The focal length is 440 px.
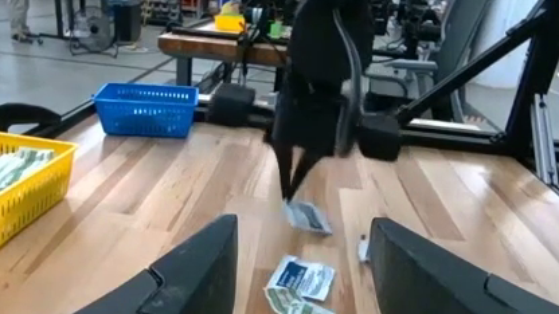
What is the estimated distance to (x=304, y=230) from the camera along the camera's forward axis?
0.465m

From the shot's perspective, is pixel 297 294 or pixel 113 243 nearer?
pixel 297 294

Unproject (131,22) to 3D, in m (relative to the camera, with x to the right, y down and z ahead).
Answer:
(-1.368, -1.242, 4.011)

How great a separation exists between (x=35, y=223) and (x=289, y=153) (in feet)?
0.859

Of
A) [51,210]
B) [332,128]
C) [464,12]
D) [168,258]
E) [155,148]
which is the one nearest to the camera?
[168,258]

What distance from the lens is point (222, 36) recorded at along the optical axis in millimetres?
1255

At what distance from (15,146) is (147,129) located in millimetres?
219

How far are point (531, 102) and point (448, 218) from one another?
0.317 m

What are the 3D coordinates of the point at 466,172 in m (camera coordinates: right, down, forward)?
(0.284, 0.024, 0.665)

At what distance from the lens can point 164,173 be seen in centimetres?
55.9

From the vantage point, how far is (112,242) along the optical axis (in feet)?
1.342

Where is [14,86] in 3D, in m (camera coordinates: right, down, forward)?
(-2.034, -0.540, 3.295)

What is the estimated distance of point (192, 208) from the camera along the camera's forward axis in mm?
483

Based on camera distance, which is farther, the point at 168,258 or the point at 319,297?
the point at 319,297

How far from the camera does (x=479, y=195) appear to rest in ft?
1.947

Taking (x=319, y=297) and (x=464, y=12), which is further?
(x=464, y=12)

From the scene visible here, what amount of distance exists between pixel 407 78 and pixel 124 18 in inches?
120.21

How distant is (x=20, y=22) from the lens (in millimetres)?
4070

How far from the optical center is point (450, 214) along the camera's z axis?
0.533m

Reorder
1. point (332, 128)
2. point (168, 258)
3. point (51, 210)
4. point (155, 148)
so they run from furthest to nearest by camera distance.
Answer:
point (155, 148)
point (51, 210)
point (332, 128)
point (168, 258)

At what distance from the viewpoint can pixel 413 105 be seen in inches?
29.78

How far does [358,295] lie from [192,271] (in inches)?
12.69

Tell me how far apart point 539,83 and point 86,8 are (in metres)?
4.482
